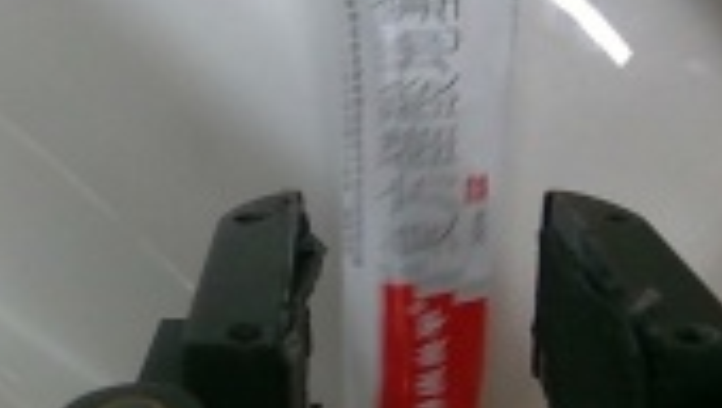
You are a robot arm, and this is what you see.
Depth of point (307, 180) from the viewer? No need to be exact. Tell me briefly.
In camera coordinates, point (307, 180) has a depth of 16 cm.

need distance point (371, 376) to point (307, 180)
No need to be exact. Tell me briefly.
The straight-line distance between point (371, 376) and point (307, 180) is 4 cm.

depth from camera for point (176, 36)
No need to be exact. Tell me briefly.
The range from the camera to point (176, 36) is 15 cm.

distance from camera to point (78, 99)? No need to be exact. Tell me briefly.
The depth of point (78, 99) is 15 cm.

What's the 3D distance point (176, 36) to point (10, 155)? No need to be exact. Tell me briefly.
Point (176, 36) and point (10, 155) sit about 3 cm from each other.

